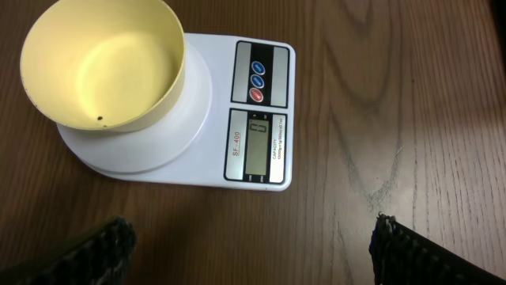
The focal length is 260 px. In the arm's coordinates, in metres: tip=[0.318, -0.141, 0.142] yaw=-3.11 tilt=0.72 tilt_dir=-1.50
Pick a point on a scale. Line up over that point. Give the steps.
Scale: pixel (198, 150)
Going straight down, the gripper lands at: (257, 220)
Gap right in the picture ≈ -0.054 m
Gap up in the picture ≈ 0.061 m
Picture right, in the arm's axes = (cos(yaw), sin(yaw)) = (cos(-3.11), sin(-3.11)) = (-1.000, -0.032)
Picture up, in the arm's axes = (-sin(yaw), cos(yaw)) = (0.032, -1.000)
Move = gap right * picture right + gap up * picture up = -0.054 * (-1.000, -0.032) + 0.061 * (0.032, -1.000) = (0.056, -0.059) m
New position = tip + move = (0.318, -0.141) + (0.056, -0.059) = (0.374, -0.200) m
Length of the move = sqrt(0.056^2 + (-0.059)^2) = 0.081 m
Lined up to begin with (within 0.02 m)? 0.081 >= 0.02, so no
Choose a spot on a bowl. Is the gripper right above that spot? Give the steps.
Bowl: pixel (103, 71)
Going straight down, the gripper lands at: (257, 220)
Gap right in the picture ≈ -0.137 m
Gap up in the picture ≈ 0.126 m
Picture right, in the arm's axes = (cos(yaw), sin(yaw)) = (cos(-3.11), sin(-3.11)) = (-1.000, -0.032)
Picture up, in the arm's axes = (-sin(yaw), cos(yaw)) = (0.032, -1.000)
Move = gap right * picture right + gap up * picture up = -0.137 * (-1.000, -0.032) + 0.126 * (0.032, -1.000) = (0.141, -0.122) m
New position = tip + move = (0.318, -0.141) + (0.141, -0.122) = (0.459, -0.263) m
Length of the move = sqrt(0.141^2 + (-0.122)^2) = 0.186 m
Lined up (within 0.02 m)? 0.186 >= 0.02, so no
